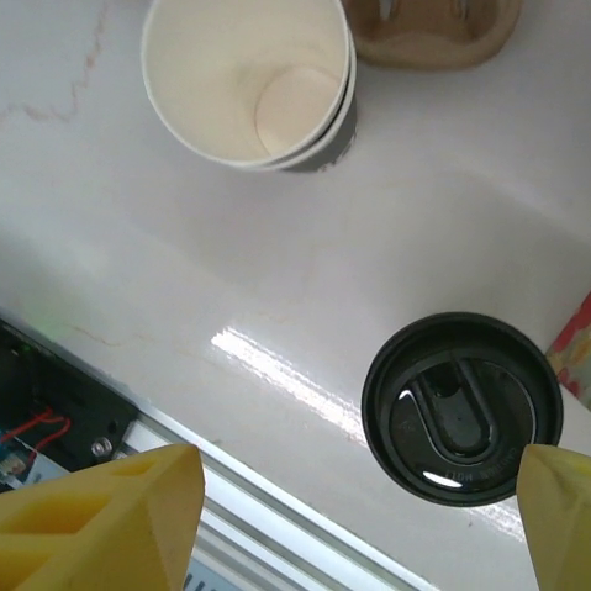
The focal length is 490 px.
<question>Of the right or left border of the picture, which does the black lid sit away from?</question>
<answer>Left.</answer>
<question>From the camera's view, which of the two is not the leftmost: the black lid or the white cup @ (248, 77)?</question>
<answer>The black lid.</answer>
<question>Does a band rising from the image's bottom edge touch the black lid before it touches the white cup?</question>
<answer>Yes.</answer>
